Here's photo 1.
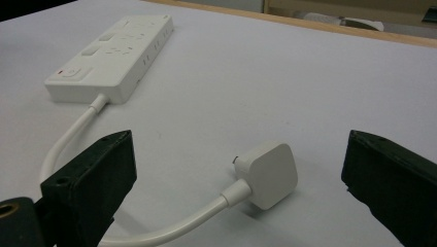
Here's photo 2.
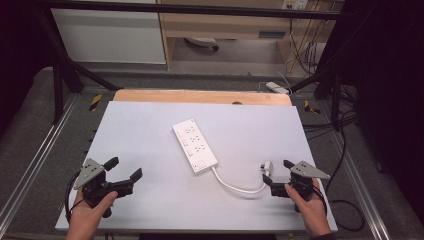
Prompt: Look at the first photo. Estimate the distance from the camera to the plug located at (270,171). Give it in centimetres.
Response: 13.9 centimeters

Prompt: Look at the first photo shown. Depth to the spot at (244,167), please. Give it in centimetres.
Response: 13.5 centimeters

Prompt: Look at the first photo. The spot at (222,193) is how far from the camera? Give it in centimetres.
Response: 13.4 centimeters

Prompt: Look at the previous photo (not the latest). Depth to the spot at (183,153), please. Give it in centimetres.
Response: 18.8 centimeters

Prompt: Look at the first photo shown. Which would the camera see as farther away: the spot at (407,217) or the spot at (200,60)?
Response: the spot at (200,60)

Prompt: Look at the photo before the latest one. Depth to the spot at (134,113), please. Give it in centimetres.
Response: 23.0 centimeters

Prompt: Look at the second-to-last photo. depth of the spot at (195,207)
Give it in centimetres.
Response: 15.3 centimeters

